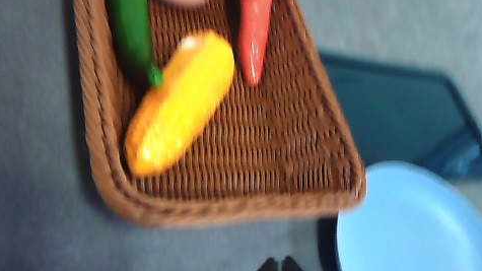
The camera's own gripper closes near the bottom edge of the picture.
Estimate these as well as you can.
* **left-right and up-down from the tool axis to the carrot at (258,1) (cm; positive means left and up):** 2.1, 5.8
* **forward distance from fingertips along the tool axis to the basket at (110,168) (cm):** 13.2
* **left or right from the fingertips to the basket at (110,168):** left
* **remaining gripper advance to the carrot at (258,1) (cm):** 33.1
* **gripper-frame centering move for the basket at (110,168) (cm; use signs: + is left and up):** 9.5, -2.4
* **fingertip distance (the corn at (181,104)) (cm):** 21.0
